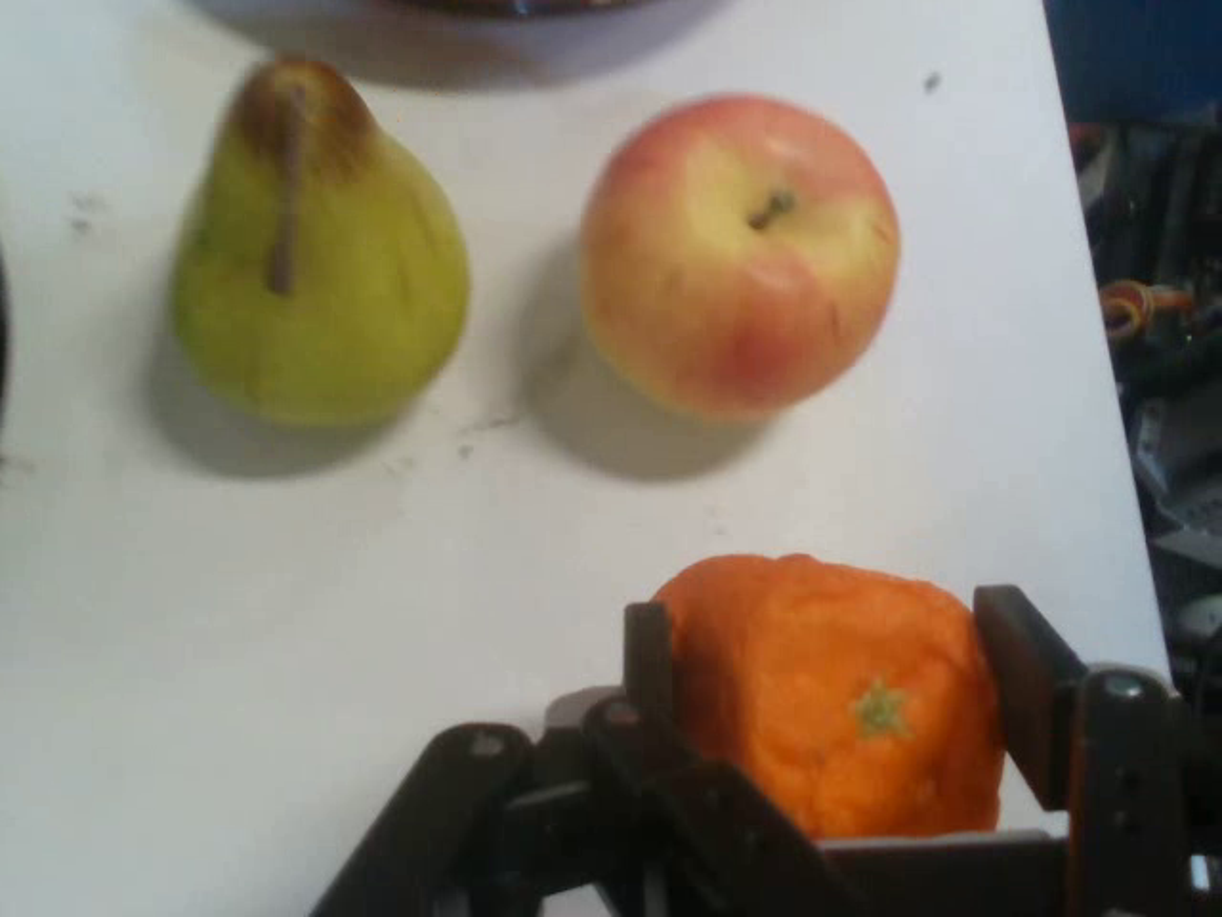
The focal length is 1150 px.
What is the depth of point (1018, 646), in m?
0.159
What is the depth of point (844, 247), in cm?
27.0
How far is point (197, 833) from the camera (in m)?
0.276
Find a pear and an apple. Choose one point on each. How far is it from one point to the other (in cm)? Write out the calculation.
Pear: at (314, 251), depth ≈ 24.9 cm
Apple: at (737, 255), depth ≈ 26.3 cm
Gap in the image plane ≈ 9.3 cm
Depth gap = 26.3 - 24.9 = 1.4 cm
Distance = √(gap in the image plane² + depth gap²) = √(9.3² + 1.4²) = 9.4 cm
